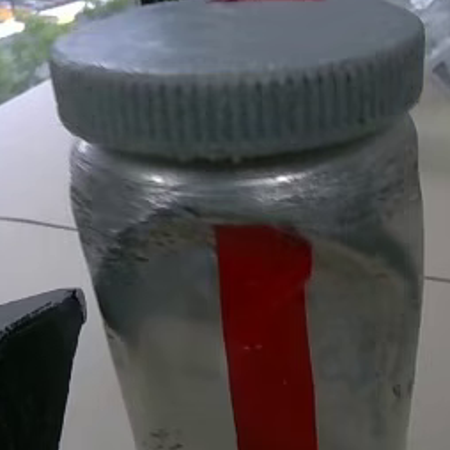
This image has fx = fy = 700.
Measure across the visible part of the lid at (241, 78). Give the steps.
Actual size ~ 4.3 cm
Opposite edges: (54, 86), (422, 71)
Size in pixels = sqrt((422 - 54)**2 + (86 - 71)**2) = 368 px
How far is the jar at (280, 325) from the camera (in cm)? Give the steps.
Actual size ~ 4.4 cm
Opposite edges: (105, 325), (418, 325)
Size in pixels = 418 - 105 = 313 px
Depth = focal length * actual size / size in pixels = 700 * 4.4 / 313 = 9.8 cm
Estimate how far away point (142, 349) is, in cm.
9.4
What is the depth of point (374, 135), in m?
0.081
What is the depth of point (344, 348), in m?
0.093
